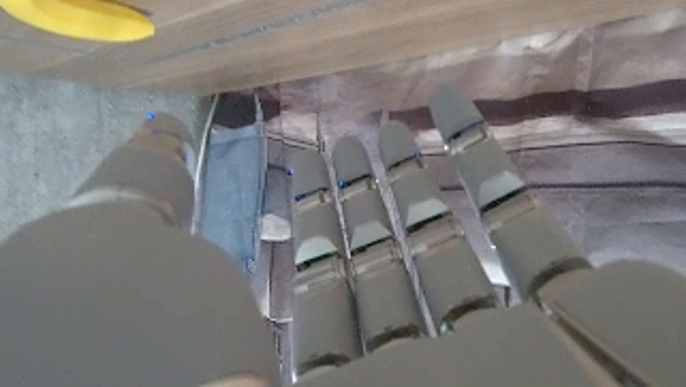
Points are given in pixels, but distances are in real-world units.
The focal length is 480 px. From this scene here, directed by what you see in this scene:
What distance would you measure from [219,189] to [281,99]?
21.9 centimetres

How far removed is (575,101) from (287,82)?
519 mm

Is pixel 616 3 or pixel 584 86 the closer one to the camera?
pixel 616 3

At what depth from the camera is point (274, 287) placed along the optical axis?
3.258 ft

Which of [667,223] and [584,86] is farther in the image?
[584,86]

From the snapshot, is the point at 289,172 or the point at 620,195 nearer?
the point at 620,195

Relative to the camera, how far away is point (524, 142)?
626mm

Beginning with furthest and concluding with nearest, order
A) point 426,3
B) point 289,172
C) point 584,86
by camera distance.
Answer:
point 289,172 → point 584,86 → point 426,3

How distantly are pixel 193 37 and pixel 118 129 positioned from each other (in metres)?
0.431

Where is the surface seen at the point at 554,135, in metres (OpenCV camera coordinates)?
(0.269, -0.065, 0.605)

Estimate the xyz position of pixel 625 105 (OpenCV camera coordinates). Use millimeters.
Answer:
(338, -95, 570)

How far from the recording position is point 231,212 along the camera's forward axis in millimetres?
1000

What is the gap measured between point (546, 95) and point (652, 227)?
199mm

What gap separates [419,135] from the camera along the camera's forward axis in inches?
28.33

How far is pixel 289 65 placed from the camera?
0.800 meters

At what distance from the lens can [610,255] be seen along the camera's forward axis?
547mm

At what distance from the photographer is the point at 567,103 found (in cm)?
60.5

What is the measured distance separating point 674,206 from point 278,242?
686 millimetres

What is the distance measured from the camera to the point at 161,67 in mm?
801

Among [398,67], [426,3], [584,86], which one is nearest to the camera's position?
[426,3]

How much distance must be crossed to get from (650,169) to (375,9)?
14.13 inches

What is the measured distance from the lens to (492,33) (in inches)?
24.55

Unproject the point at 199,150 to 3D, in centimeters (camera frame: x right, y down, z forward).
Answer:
(-30.9, -8.1, 105.9)
